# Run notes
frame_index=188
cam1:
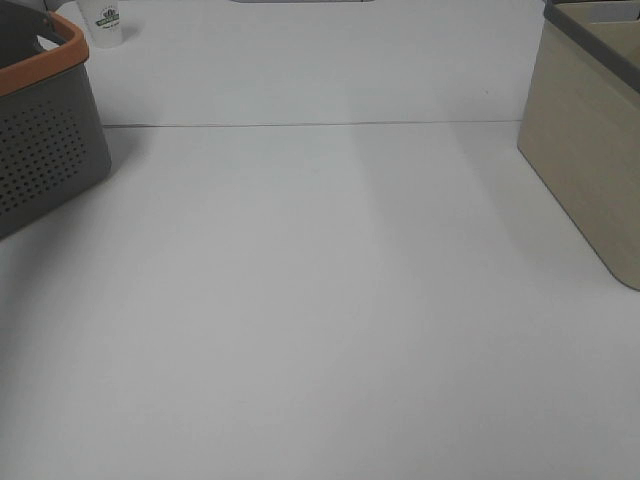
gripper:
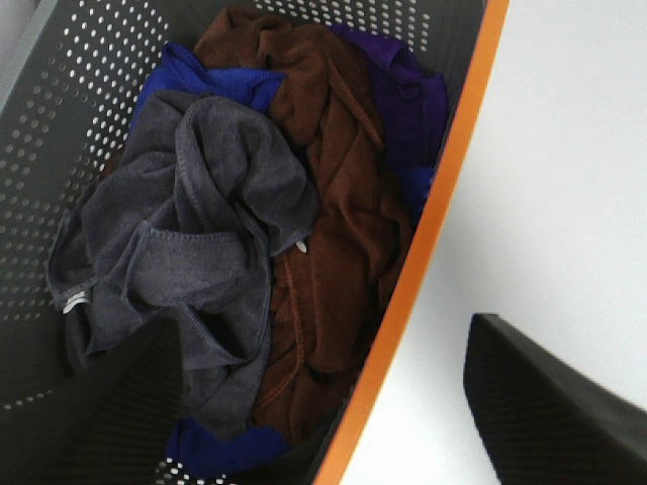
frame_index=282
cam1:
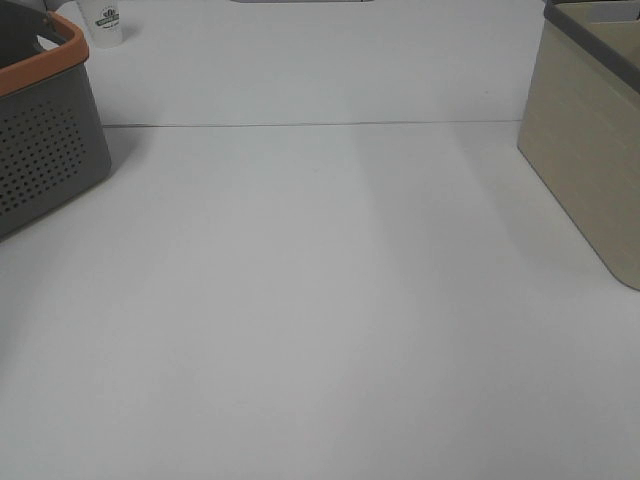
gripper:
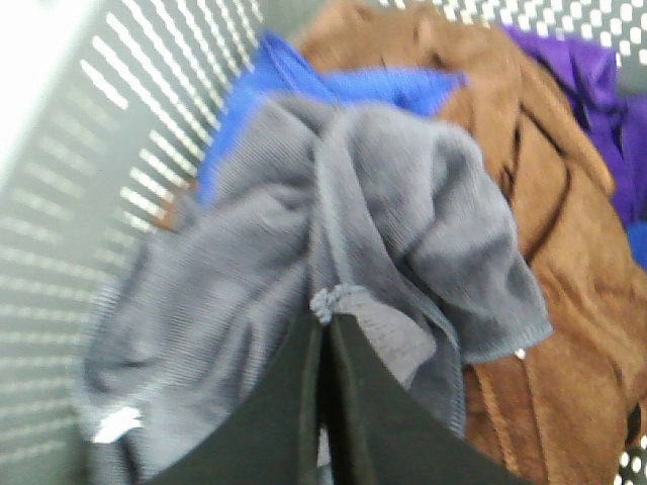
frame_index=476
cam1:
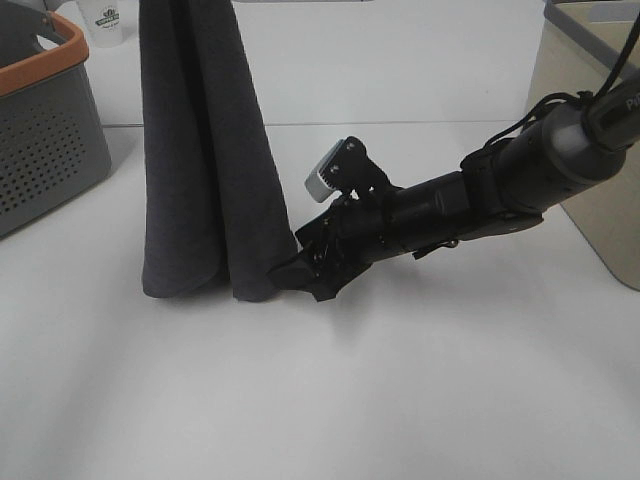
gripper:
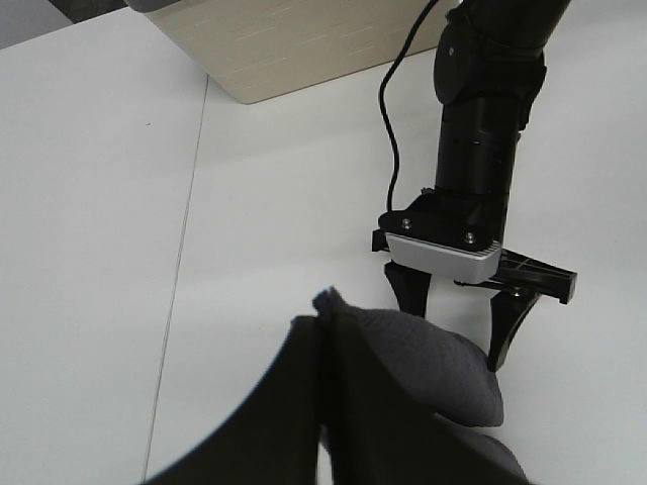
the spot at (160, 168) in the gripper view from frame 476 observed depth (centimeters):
71
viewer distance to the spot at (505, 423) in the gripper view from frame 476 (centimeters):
43
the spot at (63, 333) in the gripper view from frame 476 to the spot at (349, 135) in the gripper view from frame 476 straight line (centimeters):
45
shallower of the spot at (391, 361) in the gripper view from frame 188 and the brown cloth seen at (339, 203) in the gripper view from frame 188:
spot at (391, 361) in the gripper view from frame 188
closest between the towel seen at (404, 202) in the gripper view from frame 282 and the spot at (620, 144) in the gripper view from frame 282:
towel seen at (404, 202) in the gripper view from frame 282
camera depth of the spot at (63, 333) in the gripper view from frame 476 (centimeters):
66
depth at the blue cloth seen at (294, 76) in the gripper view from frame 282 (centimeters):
25
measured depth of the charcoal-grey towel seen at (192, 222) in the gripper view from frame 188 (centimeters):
34
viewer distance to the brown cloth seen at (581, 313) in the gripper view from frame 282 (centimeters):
21
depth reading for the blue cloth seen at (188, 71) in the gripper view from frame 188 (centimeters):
37
